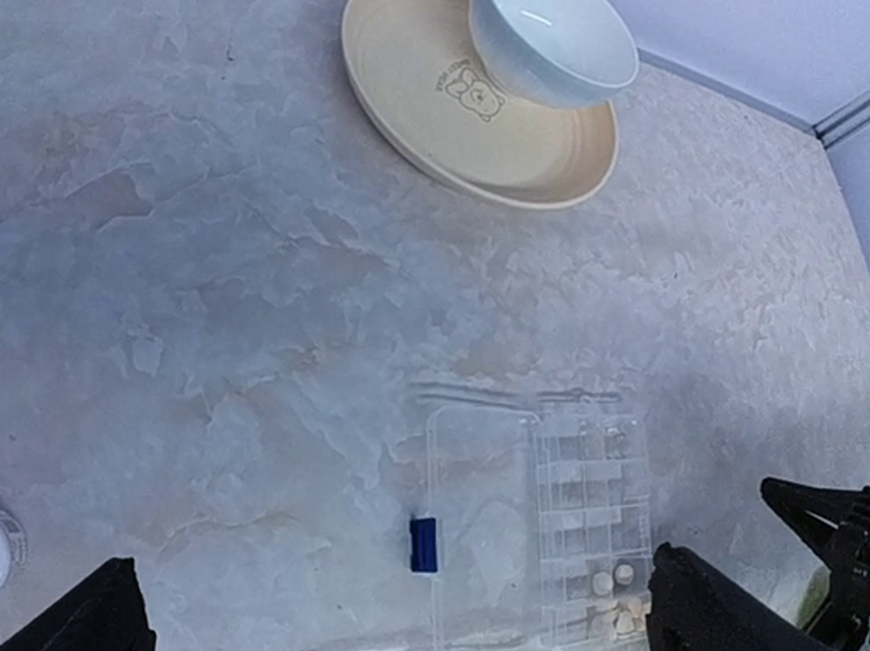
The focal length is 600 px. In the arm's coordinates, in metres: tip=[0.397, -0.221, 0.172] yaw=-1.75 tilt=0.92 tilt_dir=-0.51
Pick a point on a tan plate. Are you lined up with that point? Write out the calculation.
Tan plate: pixel (499, 148)
Where the gripper would land if lowered vertically: (247, 557)
Error right in the image ~ 0.139 m
Error up in the image ~ 0.236 m
Image right, in the arm's axes = (cos(yaw), sin(yaw)) = (cos(-1.75), sin(-1.75)) = (-0.178, -0.984)
Image up, in the arm's axes = (-sin(yaw), cos(yaw)) = (0.984, -0.178)
Move = error right * image right + error up * image up = 0.139 * (-0.178, -0.984) + 0.236 * (0.984, -0.178) = (0.207, -0.179) m
Target = tip + move = (0.397, -0.221) + (0.207, -0.179) = (0.604, -0.400) m
Length of the move = sqrt(0.207**2 + (-0.179)**2) = 0.274 m
Lined up (within 0.02 m)? 0.274 >= 0.02, so no
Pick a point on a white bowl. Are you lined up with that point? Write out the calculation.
White bowl: pixel (541, 7)
Where the gripper would land if lowered vertically: (247, 557)
Error right in the image ~ 0.163 m
Error up in the image ~ 0.338 m
Image right, in the arm's axes = (cos(yaw), sin(yaw)) = (cos(-1.75), sin(-1.75)) = (-0.178, -0.984)
Image up, in the arm's axes = (-sin(yaw), cos(yaw)) = (0.984, -0.178)
Move = error right * image right + error up * image up = 0.163 * (-0.178, -0.984) + 0.338 * (0.984, -0.178) = (0.304, -0.221) m
Target = tip + move = (0.397, -0.221) + (0.304, -0.221) = (0.701, -0.442) m
Length of the move = sqrt(0.304**2 + (-0.221)**2) = 0.376 m
Lined up (within 0.02 m)? 0.376 >= 0.02, so no
